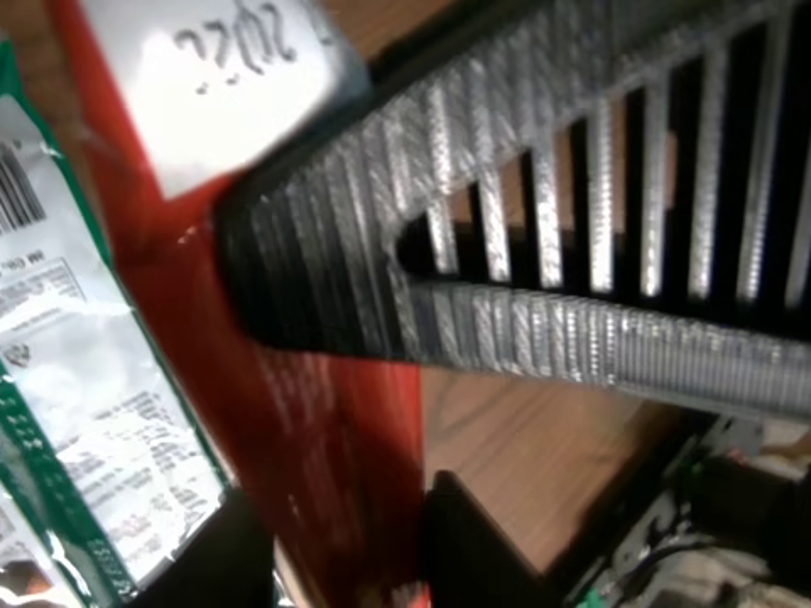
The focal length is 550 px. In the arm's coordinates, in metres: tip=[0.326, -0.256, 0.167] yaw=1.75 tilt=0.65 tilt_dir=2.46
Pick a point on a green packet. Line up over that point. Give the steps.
Green packet: pixel (21, 482)
Going straight down, the gripper lands at: (352, 498)
Offset right in the picture ~ -0.055 m
Offset up in the picture ~ -0.041 m (as if seen from straight overhead; perspective puts the point's pixel above the landing spot)
Picture right, in the arm's axes = (cos(yaw), sin(yaw)) = (cos(1.75), sin(1.75)) = (-0.178, 0.984)
Picture up, in the arm's axes = (-sin(yaw), cos(yaw)) = (-0.984, -0.178)
Move = offset right * picture right + offset up * picture up = -0.055 * (-0.178, 0.984) + (-0.041) * (-0.984, -0.178) = (0.050, -0.047) m
Target = tip + move = (0.326, -0.256) + (0.050, -0.047) = (0.376, -0.303) m
Distance to move = sqrt(0.050**2 + (-0.047)**2) = 0.069 m
Already lined up (within 0.02 m)? 0.069 >= 0.02, so no
